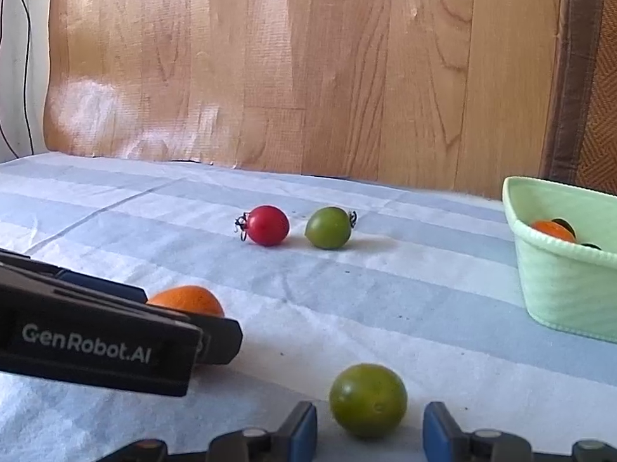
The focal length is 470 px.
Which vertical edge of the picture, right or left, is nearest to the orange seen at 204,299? left
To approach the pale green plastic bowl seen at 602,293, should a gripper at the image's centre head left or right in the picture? right
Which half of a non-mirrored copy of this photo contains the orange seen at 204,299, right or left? left
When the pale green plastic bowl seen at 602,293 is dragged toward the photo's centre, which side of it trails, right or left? right
